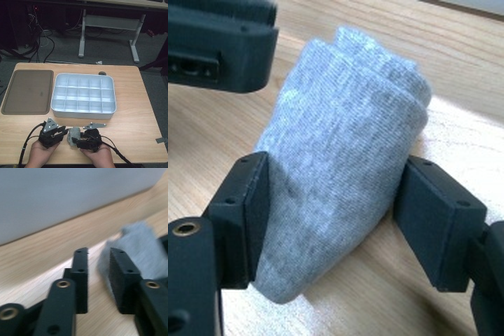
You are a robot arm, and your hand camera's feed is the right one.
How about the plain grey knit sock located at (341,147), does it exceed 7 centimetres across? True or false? False
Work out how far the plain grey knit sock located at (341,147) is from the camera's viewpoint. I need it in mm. About 77 millimetres.
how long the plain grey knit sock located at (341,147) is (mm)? My estimate is 75 millimetres.
